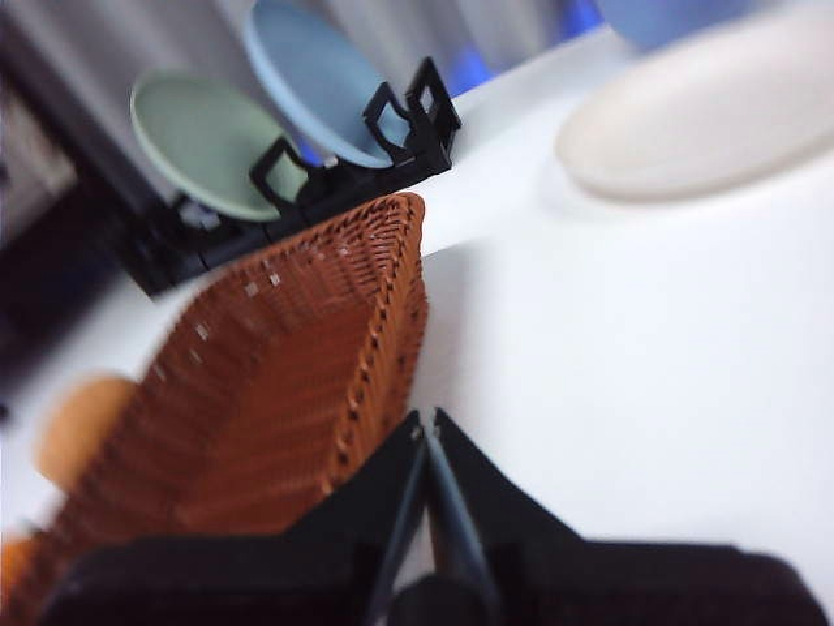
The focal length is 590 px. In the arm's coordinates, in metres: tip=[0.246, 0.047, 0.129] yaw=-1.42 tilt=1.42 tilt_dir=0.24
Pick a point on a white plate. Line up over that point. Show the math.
White plate: at (704, 110)
Spot straight below the gripper: below the image
Error right in the image ≈ 0.165 m
Error up in the image ≈ 0.315 m
Image right, in the arm's axes = (cos(yaw), sin(yaw)) = (cos(-1.42), sin(-1.42)) = (0.150, -0.989)
Image up, in the arm's axes = (-sin(yaw), cos(yaw)) = (0.989, 0.150)
Move = error right × image right + error up × image up = 0.165 × (0.150, -0.989) + 0.315 × (0.989, 0.150) = (0.336, -0.116) m
Goal = tip + move = (0.246, 0.047) + (0.336, -0.116) = (0.582, -0.069) m
Length of the move = √(0.336² + (-0.116)²) = 0.355 m
Lined up before the move (within 0.02 m)? 0.355 ≥ 0.02, so no
